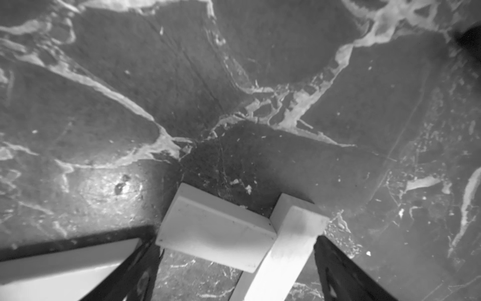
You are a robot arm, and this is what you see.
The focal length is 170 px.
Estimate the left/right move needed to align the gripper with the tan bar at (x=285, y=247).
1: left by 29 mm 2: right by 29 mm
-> 2: right by 29 mm
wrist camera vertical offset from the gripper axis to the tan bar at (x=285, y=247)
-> Down by 9 mm.
